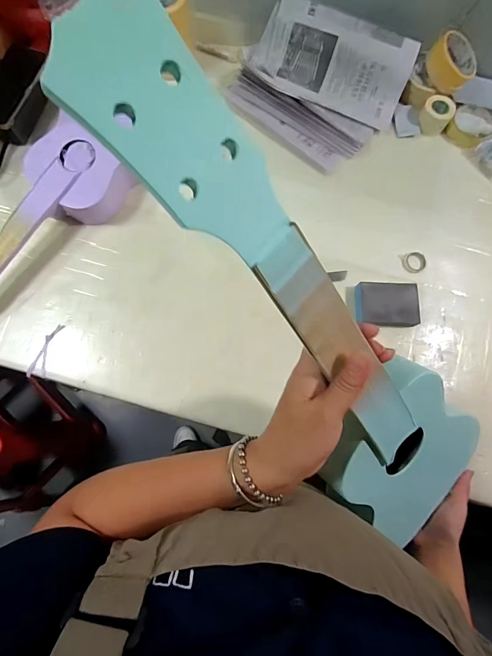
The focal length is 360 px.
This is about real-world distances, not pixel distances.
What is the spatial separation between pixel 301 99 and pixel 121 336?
545 millimetres

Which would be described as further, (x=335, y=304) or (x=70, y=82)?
(x=335, y=304)

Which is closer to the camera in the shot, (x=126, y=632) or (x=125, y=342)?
(x=126, y=632)

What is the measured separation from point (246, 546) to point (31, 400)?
50.68 inches

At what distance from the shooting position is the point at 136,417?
1.29 meters

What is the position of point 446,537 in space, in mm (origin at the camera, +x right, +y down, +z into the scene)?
(249, 261, 453)

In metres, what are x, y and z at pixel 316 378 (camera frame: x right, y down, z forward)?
(0.051, 0.037, 0.260)

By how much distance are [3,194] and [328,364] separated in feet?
2.17

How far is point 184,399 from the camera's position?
22.36 inches

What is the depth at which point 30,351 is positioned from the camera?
0.57 meters

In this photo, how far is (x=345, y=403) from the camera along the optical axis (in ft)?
0.81

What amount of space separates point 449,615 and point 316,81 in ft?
2.61

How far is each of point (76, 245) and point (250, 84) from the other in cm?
43.7

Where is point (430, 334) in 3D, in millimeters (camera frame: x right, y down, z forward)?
(310, 11, 608)

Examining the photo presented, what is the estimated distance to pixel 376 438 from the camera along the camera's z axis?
0.33 metres

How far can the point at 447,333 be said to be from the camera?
0.61 metres

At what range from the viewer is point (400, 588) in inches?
9.15

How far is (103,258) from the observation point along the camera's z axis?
0.60 meters

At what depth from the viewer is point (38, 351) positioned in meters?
0.57

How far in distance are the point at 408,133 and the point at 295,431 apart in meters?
0.71

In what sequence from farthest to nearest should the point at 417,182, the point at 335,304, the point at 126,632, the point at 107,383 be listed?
the point at 417,182 → the point at 107,383 → the point at 335,304 → the point at 126,632

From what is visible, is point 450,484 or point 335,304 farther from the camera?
point 450,484

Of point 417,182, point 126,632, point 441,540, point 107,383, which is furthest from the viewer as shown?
point 417,182
